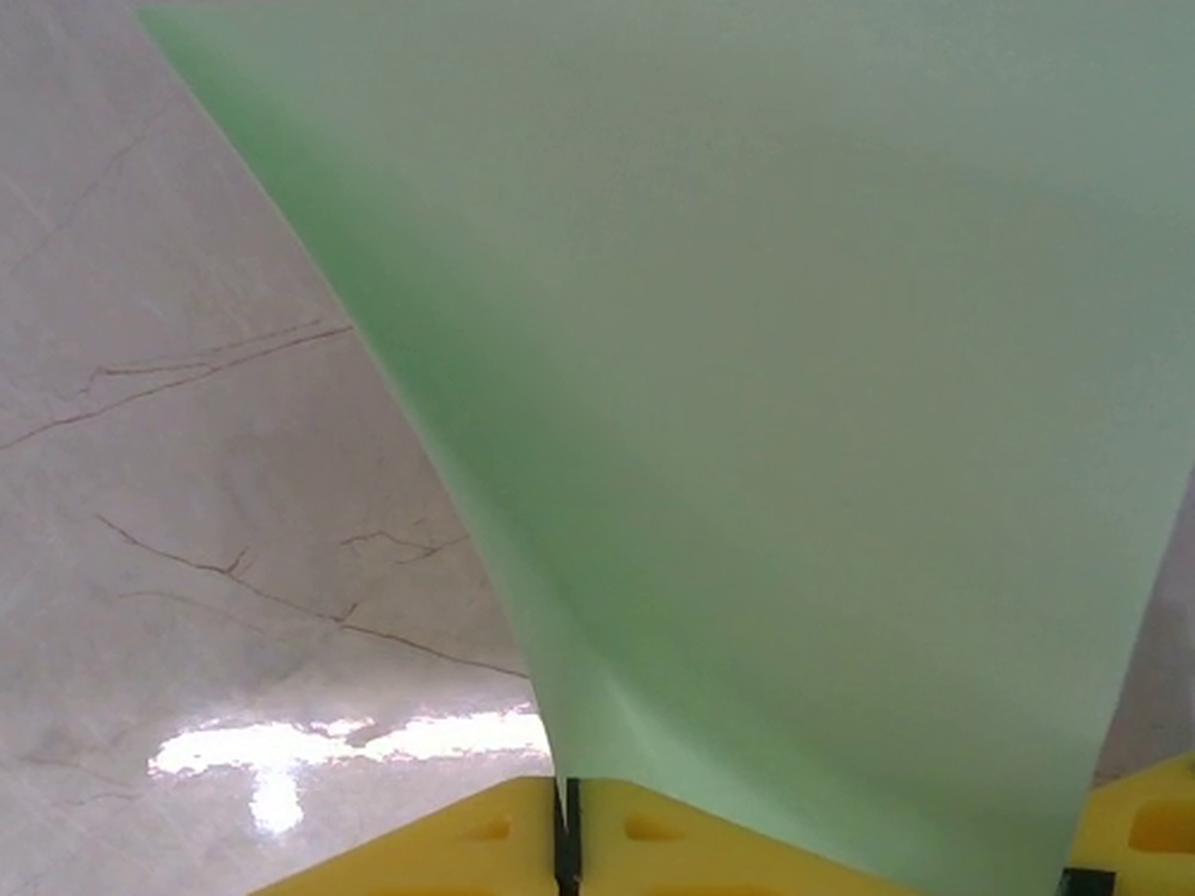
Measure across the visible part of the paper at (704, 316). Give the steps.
Actual size ~ 12.7 cm
Opposite edges: (257, 174), (1186, 470)
Size in pixels = sqrt((1186 - 257)**2 + (470 - 174)**2) = 975 px
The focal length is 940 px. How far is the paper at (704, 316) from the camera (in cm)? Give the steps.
Depth = focal length * actual size / size in pixels = 940 * 12.7 / 975 = 12.2 cm
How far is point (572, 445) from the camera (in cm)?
11.3
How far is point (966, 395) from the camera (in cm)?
12.0
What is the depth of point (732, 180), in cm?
10.8
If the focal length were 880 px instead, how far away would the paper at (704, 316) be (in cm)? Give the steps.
Depth = focal length * actual size / size in pixels = 880 * 12.7 / 975 = 11.5 cm
